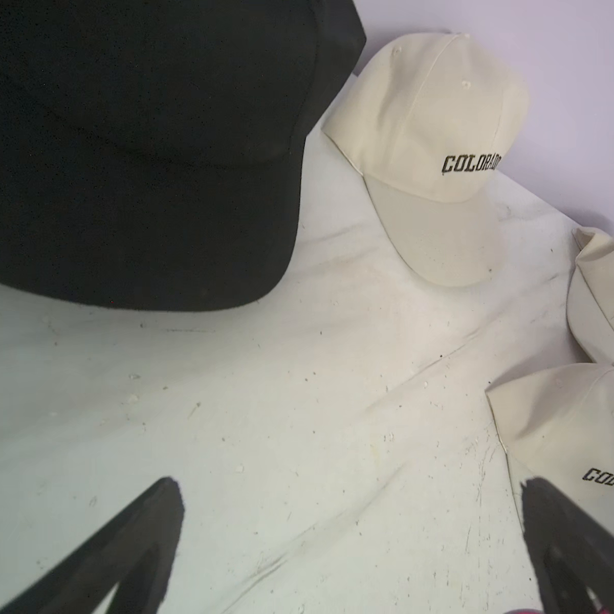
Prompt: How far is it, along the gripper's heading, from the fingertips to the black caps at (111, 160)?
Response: 12.3cm

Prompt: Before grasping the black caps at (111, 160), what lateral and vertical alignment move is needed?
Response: left 12.3cm; up 7.0cm

